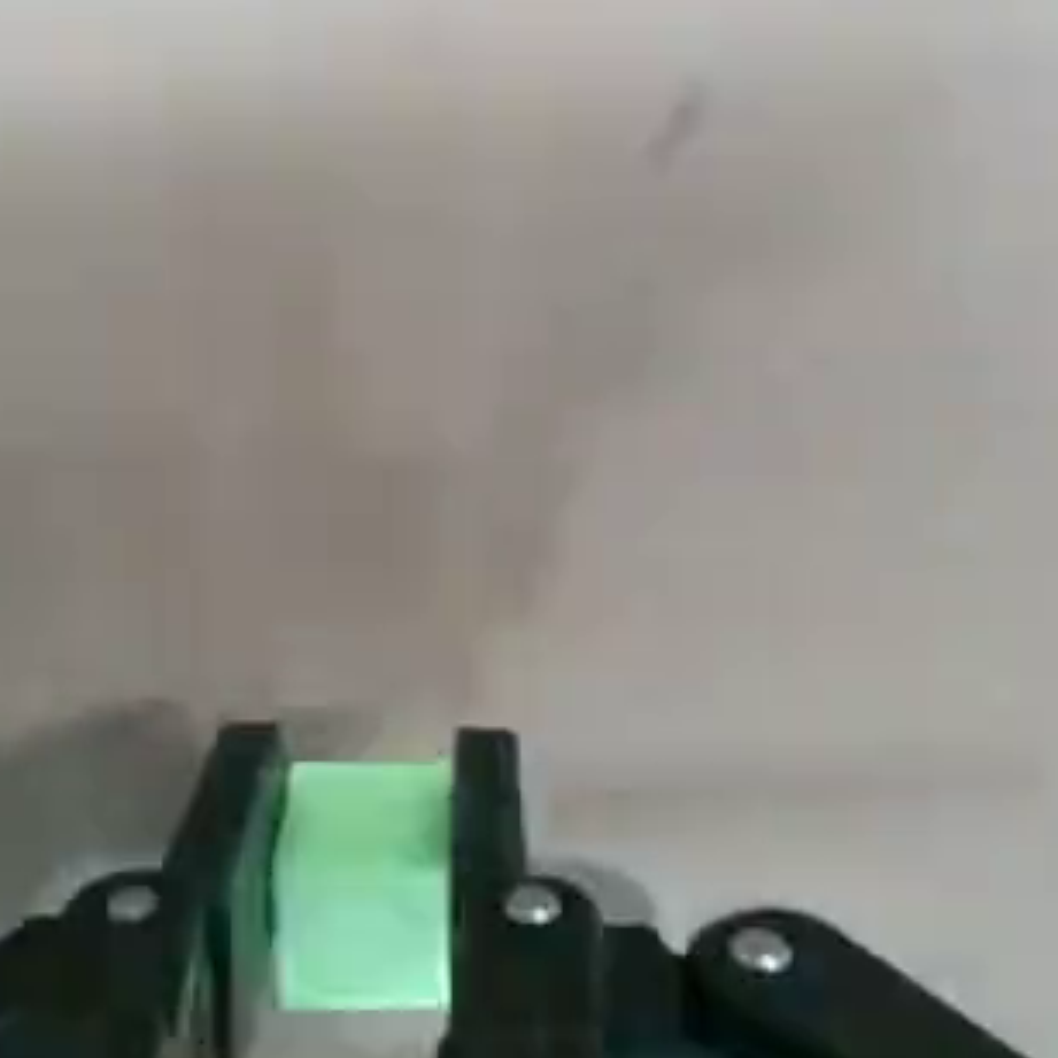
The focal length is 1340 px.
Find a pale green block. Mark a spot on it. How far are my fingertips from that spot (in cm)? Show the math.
Where the fingertips would meet: at (372, 801), depth: about 15.6 cm
Pale green block: at (363, 846), depth: about 13.6 cm
Ahead = object depth - fingertip depth = 13.6 - 15.6 = -2.0 cm
Right of the fingertips: about 0.0 cm
Down from the fingertips: about -0.2 cm
Distance = sqrt(ahead^2 + right^2 + down^2) = sqrt((-2.0)^2 + 0.0^2 + (-0.2)^2) = 2.0 cm
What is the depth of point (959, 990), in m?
0.190
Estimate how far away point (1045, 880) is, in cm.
18.5
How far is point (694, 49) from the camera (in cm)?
15.6
